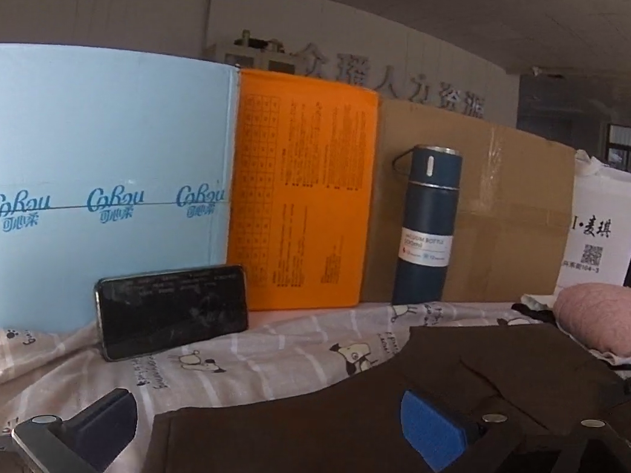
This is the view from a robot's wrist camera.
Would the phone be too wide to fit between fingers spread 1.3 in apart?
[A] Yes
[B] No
A

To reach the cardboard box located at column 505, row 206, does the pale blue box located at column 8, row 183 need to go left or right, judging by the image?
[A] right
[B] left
A

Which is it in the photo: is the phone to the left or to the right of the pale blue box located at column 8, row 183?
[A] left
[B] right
B

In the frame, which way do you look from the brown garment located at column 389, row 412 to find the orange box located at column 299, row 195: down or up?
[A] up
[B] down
A

